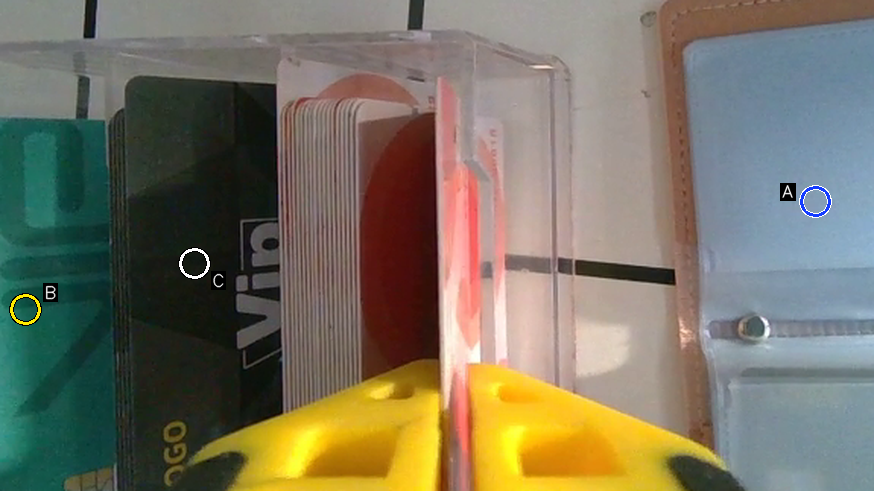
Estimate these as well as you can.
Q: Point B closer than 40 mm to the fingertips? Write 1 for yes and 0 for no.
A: 0
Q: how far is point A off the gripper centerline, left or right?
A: Right by 83 mm.
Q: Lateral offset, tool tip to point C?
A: Left by 50 mm.
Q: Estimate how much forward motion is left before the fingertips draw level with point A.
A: 51 mm.
